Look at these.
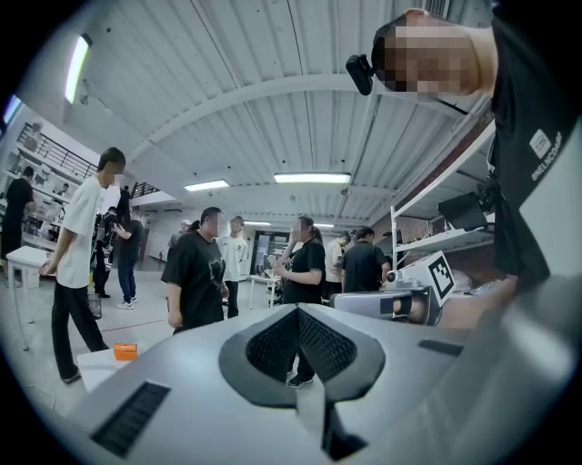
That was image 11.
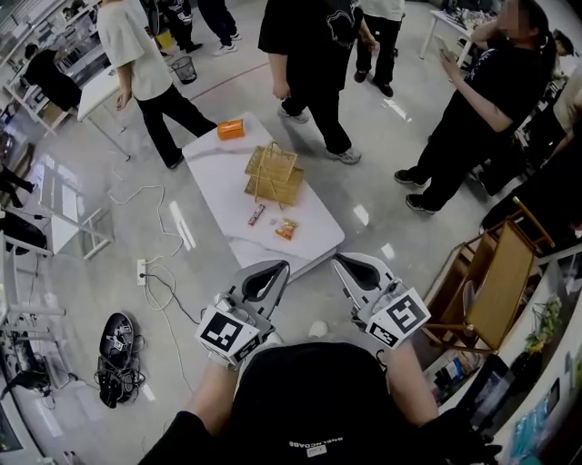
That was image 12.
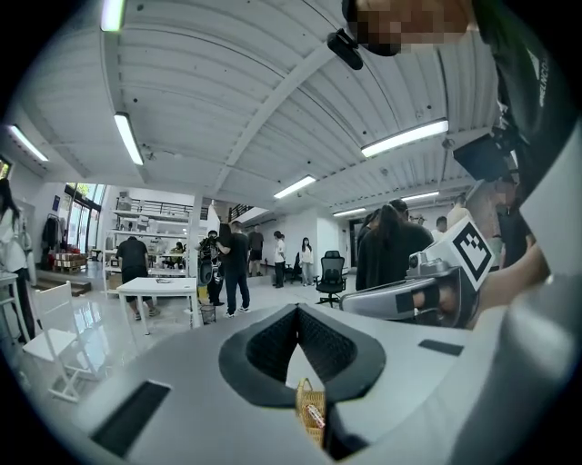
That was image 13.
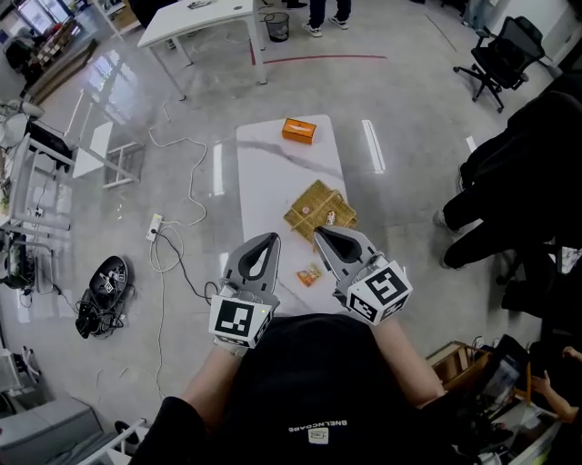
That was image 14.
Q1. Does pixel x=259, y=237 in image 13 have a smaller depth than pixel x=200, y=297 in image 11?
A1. nope

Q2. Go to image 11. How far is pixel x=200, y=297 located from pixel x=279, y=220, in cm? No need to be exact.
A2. 416

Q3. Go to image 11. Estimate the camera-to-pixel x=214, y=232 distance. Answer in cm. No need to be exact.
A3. 105

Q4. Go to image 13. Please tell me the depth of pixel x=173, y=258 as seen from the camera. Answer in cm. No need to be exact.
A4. 306

